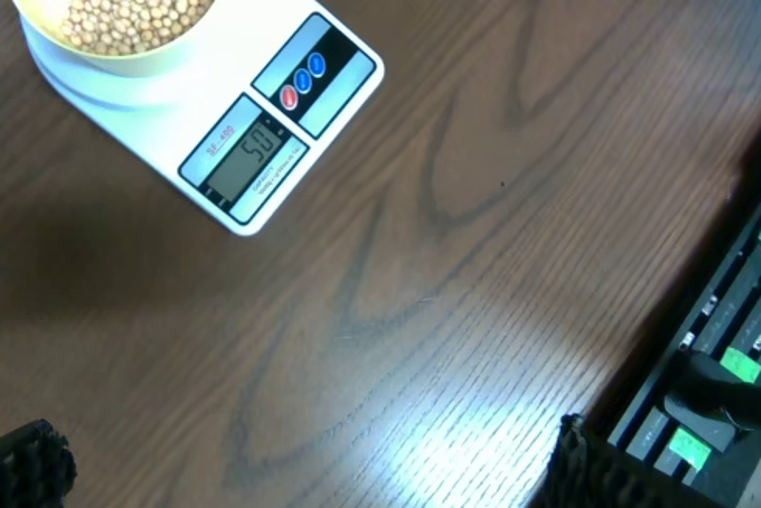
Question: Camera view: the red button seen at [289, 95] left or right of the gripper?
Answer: left

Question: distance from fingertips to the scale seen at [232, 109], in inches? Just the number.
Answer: 10.7

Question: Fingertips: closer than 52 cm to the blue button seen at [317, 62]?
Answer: Yes

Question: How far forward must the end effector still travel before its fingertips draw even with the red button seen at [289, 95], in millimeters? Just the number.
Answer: 275

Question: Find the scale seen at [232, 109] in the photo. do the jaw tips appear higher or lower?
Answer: Lower

